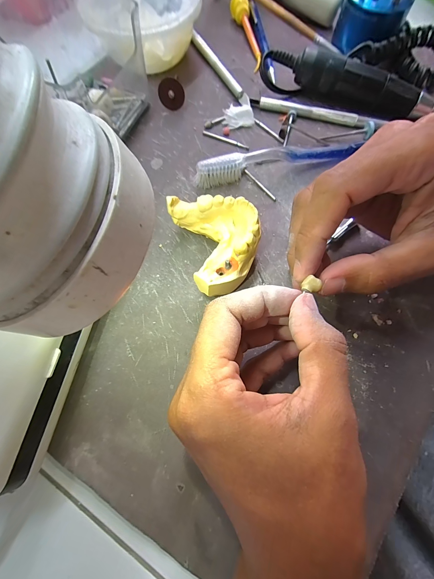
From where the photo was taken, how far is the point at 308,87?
24.2cm

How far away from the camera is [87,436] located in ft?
0.482

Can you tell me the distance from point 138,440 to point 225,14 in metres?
0.424

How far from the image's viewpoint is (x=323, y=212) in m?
0.114

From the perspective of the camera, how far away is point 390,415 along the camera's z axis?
0.500 feet

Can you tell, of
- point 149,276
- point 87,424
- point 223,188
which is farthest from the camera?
point 223,188

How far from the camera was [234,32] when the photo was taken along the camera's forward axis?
292 mm

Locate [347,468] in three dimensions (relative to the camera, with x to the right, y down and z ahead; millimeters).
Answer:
(49, 67, 87)

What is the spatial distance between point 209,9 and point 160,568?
50.3 centimetres

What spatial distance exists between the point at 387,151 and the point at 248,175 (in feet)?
0.408

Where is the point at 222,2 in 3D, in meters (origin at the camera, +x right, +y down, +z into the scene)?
(0.006, -0.316, 0.312)

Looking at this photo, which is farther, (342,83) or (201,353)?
(342,83)

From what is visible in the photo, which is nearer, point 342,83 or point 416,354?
point 416,354

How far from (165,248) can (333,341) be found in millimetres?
139

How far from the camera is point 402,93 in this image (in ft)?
0.753

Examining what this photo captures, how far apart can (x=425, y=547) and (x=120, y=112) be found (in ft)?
1.420

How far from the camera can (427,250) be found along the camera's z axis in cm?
11.9

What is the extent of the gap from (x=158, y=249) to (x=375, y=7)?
0.286m

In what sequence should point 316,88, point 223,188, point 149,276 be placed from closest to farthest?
point 149,276 < point 223,188 < point 316,88

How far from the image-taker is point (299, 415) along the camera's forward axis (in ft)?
0.309

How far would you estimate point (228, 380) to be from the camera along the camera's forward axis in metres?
0.092

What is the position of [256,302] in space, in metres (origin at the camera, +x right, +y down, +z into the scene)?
(0.018, 0.007, 0.115)
